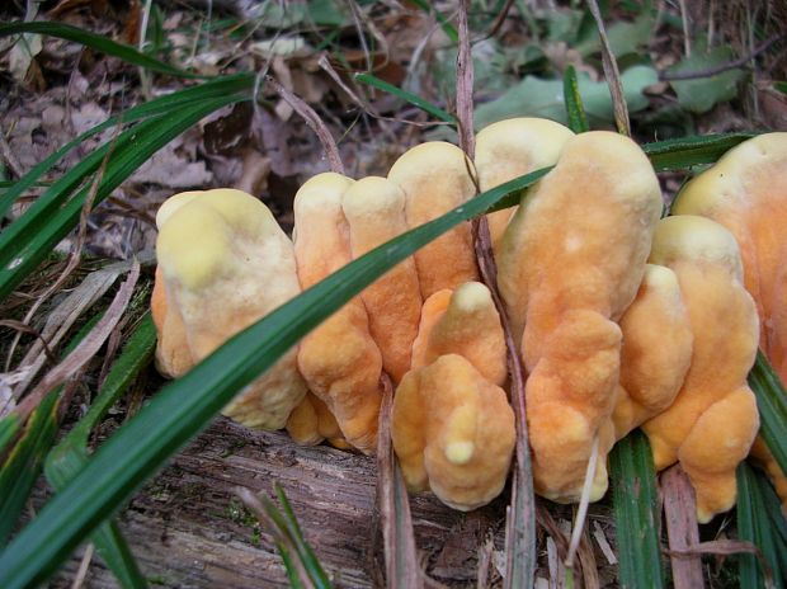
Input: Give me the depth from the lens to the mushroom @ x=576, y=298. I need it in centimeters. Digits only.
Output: 22.9
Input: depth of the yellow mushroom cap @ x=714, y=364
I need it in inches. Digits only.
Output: 9.4
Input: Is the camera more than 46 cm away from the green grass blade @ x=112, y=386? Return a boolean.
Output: False
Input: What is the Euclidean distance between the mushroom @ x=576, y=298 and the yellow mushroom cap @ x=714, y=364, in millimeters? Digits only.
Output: 41
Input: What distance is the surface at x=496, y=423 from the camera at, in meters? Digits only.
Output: 0.225
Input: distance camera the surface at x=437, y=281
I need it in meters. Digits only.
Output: 0.248
